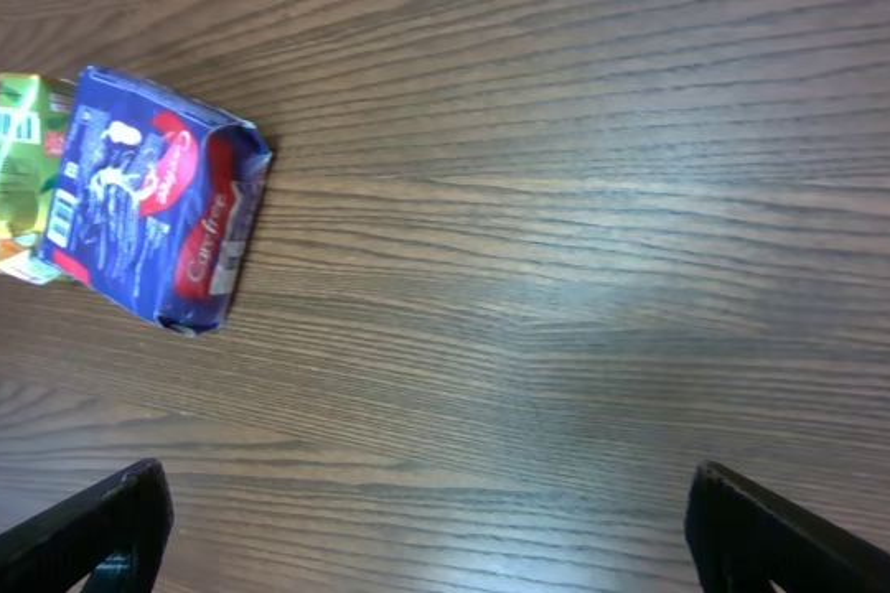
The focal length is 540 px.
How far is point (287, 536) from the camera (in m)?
0.340
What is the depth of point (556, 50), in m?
0.276
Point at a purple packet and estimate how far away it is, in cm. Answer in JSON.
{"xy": [163, 163], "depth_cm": 29.1}
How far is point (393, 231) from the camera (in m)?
0.310
